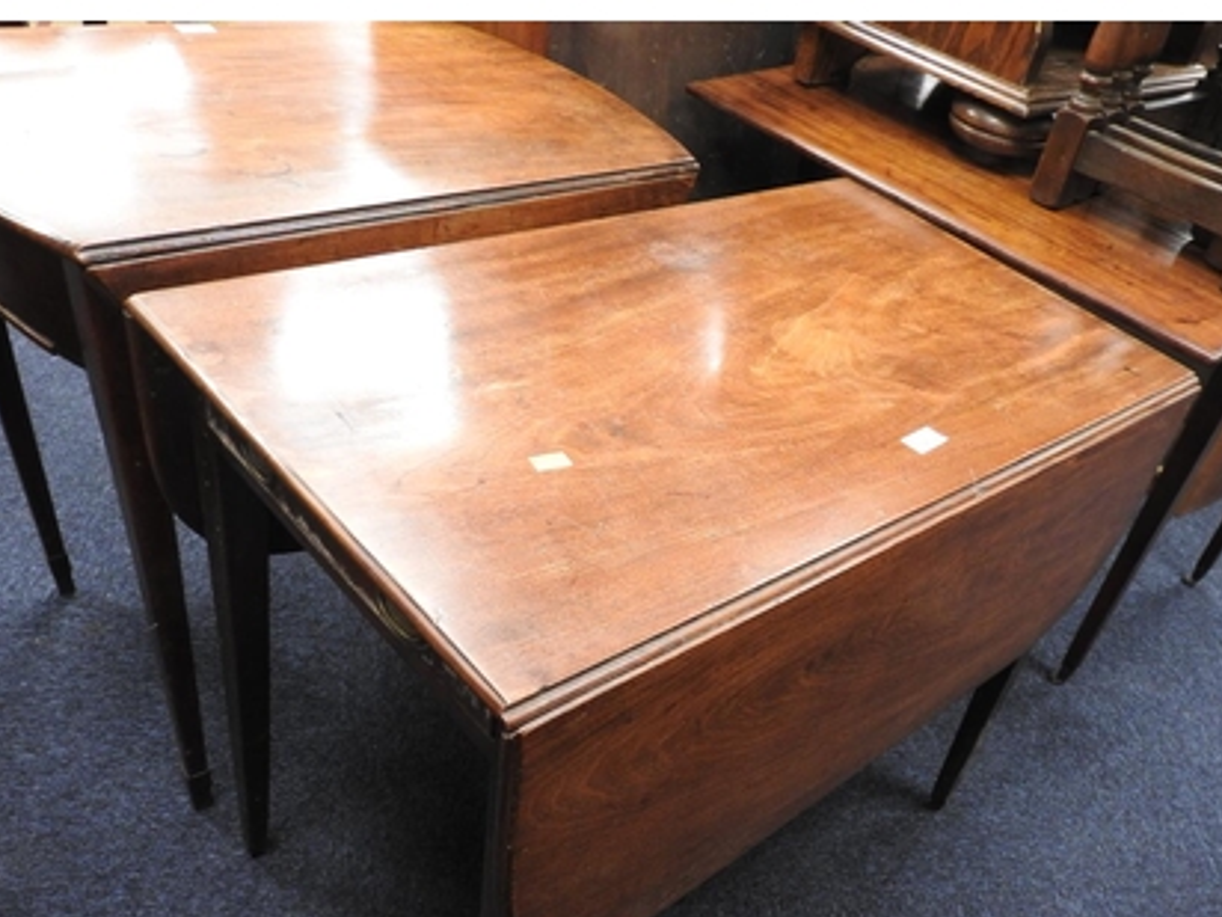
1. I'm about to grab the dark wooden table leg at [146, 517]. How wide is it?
5cm
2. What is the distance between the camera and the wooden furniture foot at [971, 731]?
189cm
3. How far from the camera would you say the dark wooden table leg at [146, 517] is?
155cm
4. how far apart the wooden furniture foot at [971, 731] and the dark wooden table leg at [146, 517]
108cm
